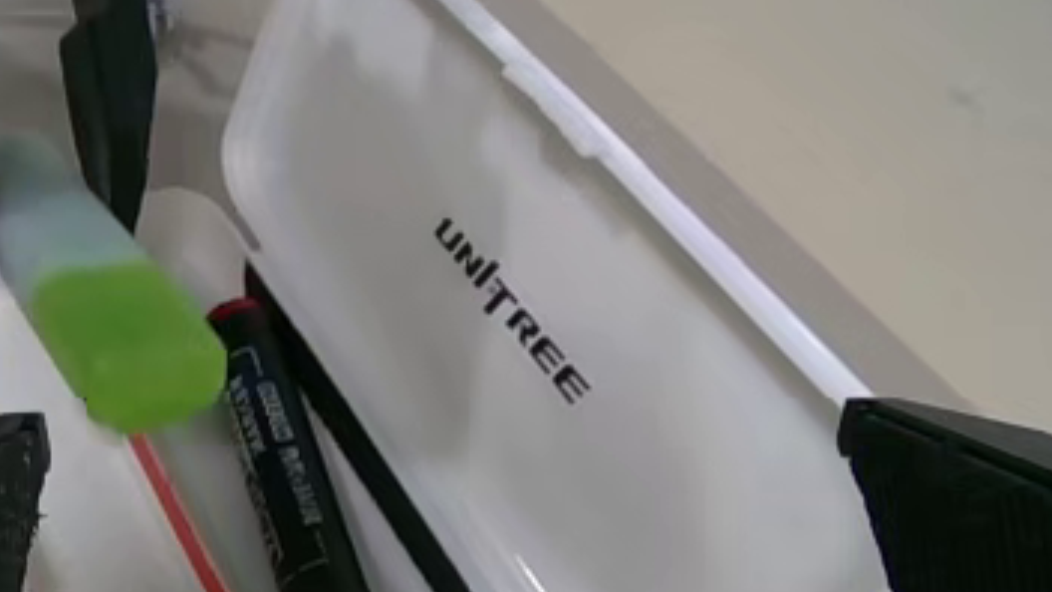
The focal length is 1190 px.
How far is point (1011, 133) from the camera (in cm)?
44.5
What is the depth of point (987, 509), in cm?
7.9
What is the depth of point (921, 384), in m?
0.34
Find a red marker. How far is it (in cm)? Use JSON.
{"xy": [309, 551], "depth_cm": 24.5}
